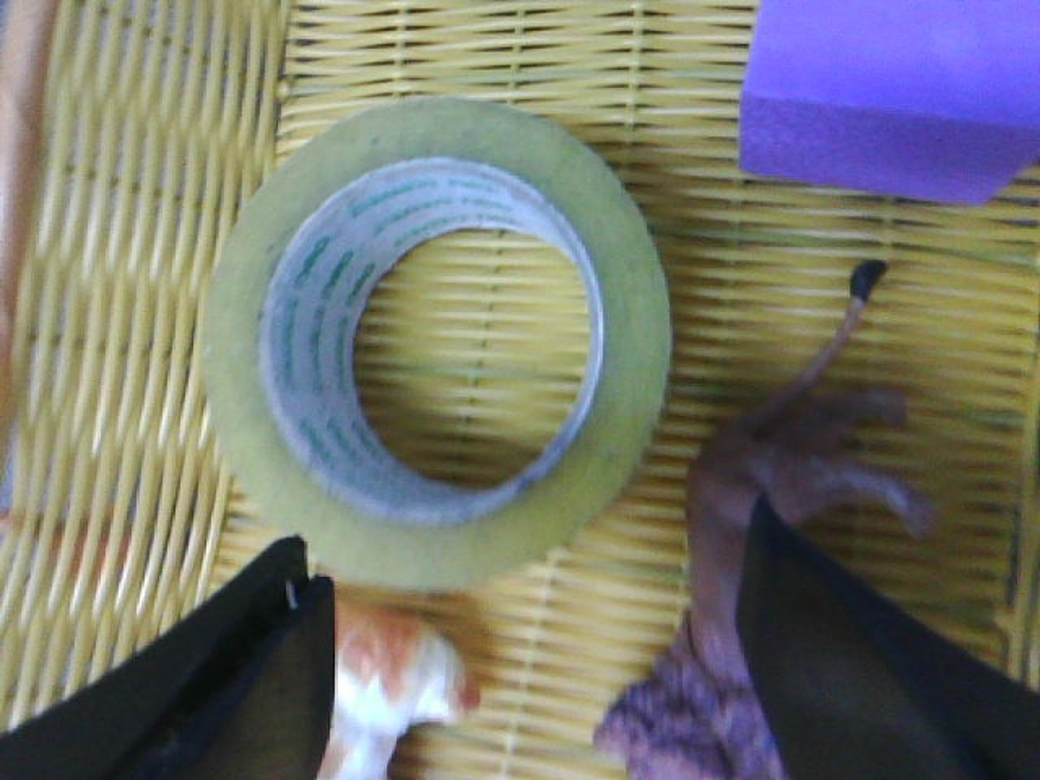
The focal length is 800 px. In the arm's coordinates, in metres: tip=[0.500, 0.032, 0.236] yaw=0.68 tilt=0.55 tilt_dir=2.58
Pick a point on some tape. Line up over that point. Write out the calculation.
Tape: at (420, 169)
Spot straight below the gripper: (609, 547)
Gap right in the picture ≈ -0.036 m
Gap up in the picture ≈ 0.091 m
Picture right, in the arm's axes = (cos(yaw), sin(yaw)) = (cos(0.68), sin(0.68)) = (0.778, 0.629)
Picture up, in the arm's axes = (-sin(yaw), cos(yaw)) = (-0.629, 0.778)
Move = gap right × picture right + gap up × picture up = -0.036 × (0.778, 0.629) + 0.091 × (-0.629, 0.778) = (-0.085, 0.048) m
Goal = tip + move = (0.500, 0.032) + (-0.085, 0.048) = (0.415, 0.080) m
Distance to move = √((-0.085)² + 0.048²) = 0.098 m
Already lined up (within 0.02 m)? 0.098 ≥ 0.02, so no
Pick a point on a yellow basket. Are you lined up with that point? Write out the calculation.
Yellow basket: at (179, 98)
Spot straight below the gripper: (609, 547)
Gap right in the picture ≈ -0.115 m
Gap up in the picture ≈ 0.129 m
Picture right, in the arm's axes = (cos(yaw), sin(yaw)) = (cos(0.68), sin(0.68)) = (0.778, 0.629)
Picture up, in the arm's axes = (-sin(yaw), cos(yaw)) = (-0.629, 0.778)
Move = gap right × picture right + gap up × picture up = -0.115 × (0.778, 0.629) + 0.129 × (-0.629, 0.778) = (-0.171, 0.028) m
Goal = tip + move = (0.500, 0.032) + (-0.171, 0.028) = (0.329, 0.060) m
Distance to move = √((-0.171)² + 0.028²) = 0.173 m
Lined up (within 0.02 m)? 0.173 ≥ 0.02, so no
